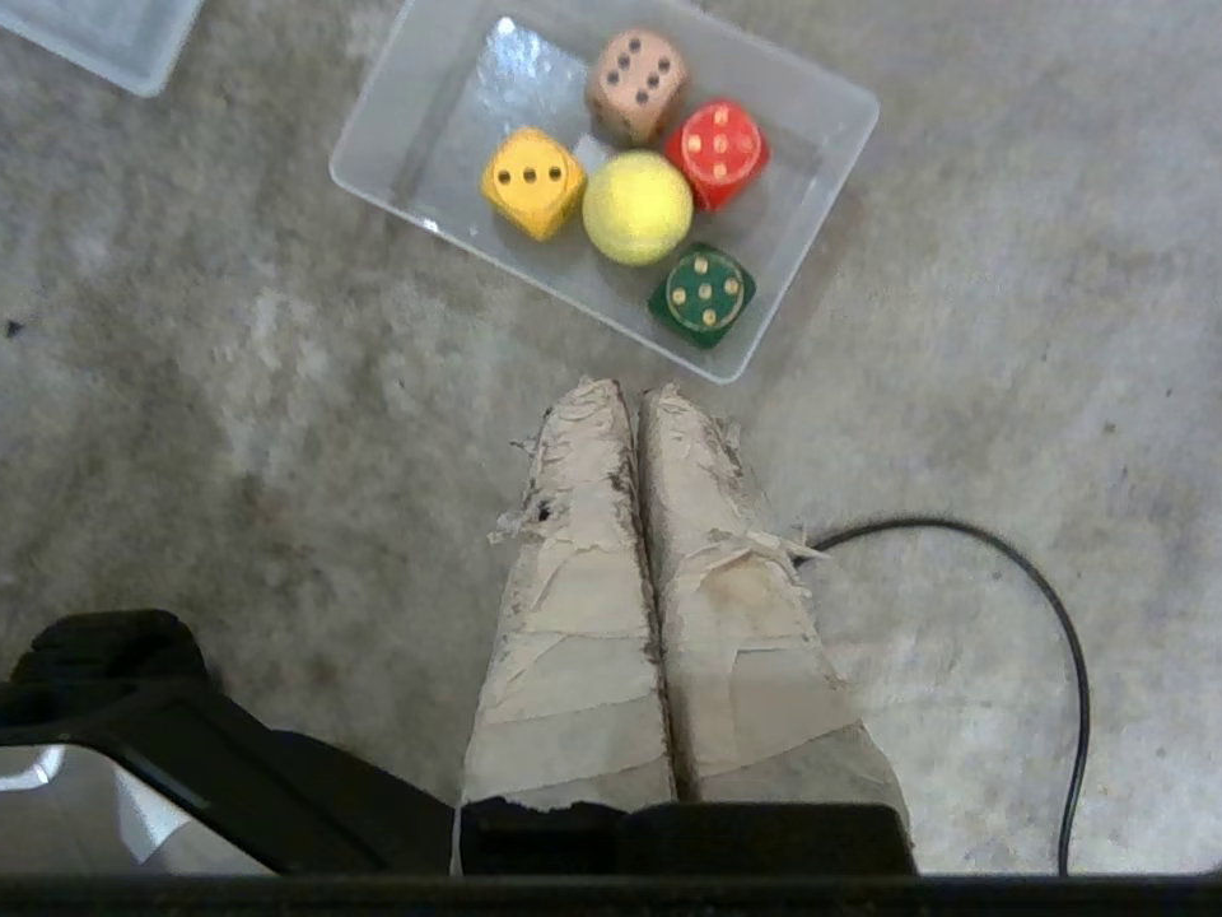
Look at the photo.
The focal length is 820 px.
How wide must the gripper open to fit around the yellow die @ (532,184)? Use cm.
Roughly 5.5 cm.
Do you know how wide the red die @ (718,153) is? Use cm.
Roughly 5.2 cm.
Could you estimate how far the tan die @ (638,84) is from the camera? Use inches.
Roughly 18.5 in.
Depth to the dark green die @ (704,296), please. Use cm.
Roughly 47.4 cm.
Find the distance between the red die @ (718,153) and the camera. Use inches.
Roughly 18.4 in.
